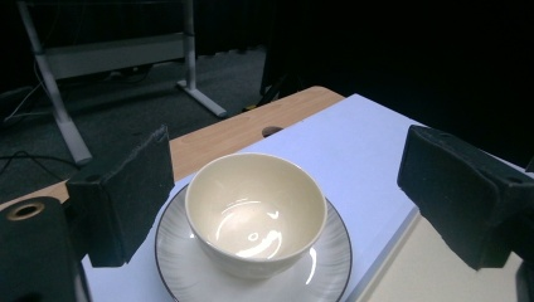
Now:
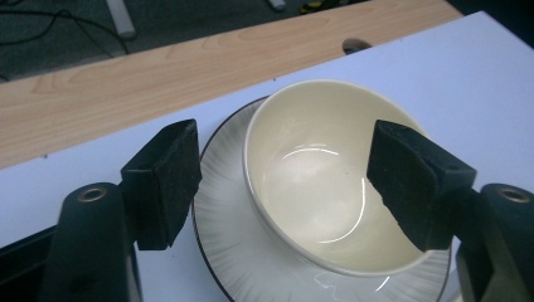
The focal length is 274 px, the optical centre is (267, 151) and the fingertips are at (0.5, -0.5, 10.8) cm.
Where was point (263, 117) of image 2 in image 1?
[199, 181]
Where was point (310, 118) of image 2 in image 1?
[234, 180]
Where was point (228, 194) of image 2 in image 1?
[184, 249]
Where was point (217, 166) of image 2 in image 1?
[172, 229]
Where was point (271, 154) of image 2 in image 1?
[212, 211]
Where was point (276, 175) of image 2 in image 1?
[218, 227]
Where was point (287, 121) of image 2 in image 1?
[219, 185]
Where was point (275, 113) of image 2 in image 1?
[208, 179]
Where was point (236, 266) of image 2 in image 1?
[196, 298]
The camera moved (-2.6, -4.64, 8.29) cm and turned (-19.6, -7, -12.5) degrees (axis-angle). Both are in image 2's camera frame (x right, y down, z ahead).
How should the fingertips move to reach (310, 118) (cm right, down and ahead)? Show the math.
Same point in image 1: (234, 180)
Lens distortion: small
Without the rotation = (234, 180) rotated by (19.6, 7, 12.5) degrees = (272, 81)
Parallax in x = 272 - 310 = -38 px
Pixels from centre = 272 - 267 = 5 px
Depth = (focal length * move right - pixels from centre * move ahead) / parallax = (274 * (-2.6) - 5 * 8.29) / (-38) = (-712.4 - 41.45) / (-38) = -753.85 / (-38) = 19.8 cm
Right of the camera = (x - centre x) * depth / focal length = (310 - 267) * 19.8 / 274 = 3.1 cm
Down from the camera = (y - centre y) * depth / focal length = (118 - 151) * 19.8 / 274 = -2.4 cm
From the fingertips = (right, down, depth) - fingertips = (3.1, -2.4, 19.8) - (0.5, -0.5, 10.8) = (2.6, -1.9, 9.0) cm
If I closed now, would that point be between the fingertips? no
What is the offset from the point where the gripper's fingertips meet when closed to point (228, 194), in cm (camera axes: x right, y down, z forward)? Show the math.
Same point in image 1: (184, 249)
Lens distortion: small
Without the rotation = (184, 249) rotated by (19.6, 7, 12.5) degrees = (215, 136)
Parallax in y = 136 - 194 = -58 px
Pixels from centre = 136 - 151 = -15 px
Depth = (focal length * move down - pixels from centre * move ahead) / parallax = (274 * (-4.64) - (-15) * 8.29) / (-58) = (-1271.36 - (-124.35)) / (-58) = -1147.01 / (-58) = 19.8 cm
Right of the camera = (x - centre x) * depth / focal length = (228 - 267) * 19.8 / 274 = -2.8 cm
Down from the camera = (y - centre y) * depth / focal length = (194 - 151) * 19.8 / 274 = 3.1 cm
From the fingertips = (right, down, depth) - fingertips = (-2.8, 3.1, 19.8) - (0.5, -0.5, 10.8) = (-3.3, 3.6, 9.0) cm
If I closed now, would that point be between the fingertips? no
